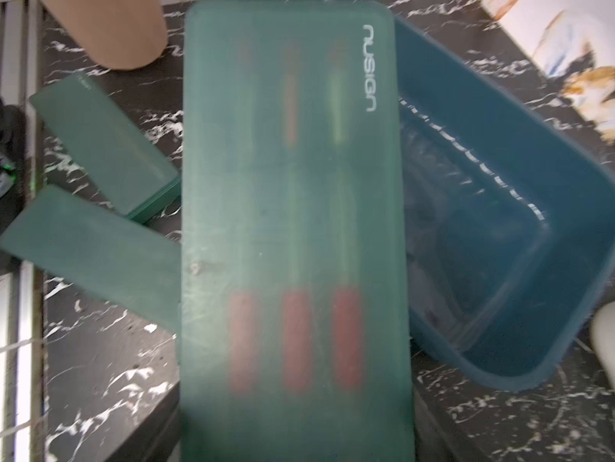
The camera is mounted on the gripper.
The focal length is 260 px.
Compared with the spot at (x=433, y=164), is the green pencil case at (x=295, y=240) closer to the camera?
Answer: yep
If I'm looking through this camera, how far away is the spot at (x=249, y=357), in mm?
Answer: 72 millimetres
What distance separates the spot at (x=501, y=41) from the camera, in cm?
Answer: 43.7 centimetres
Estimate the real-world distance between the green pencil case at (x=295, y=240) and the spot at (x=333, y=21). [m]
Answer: 0.070 metres
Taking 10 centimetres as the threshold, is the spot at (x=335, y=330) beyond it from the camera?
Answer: nope
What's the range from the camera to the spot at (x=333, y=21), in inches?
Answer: 3.5 inches
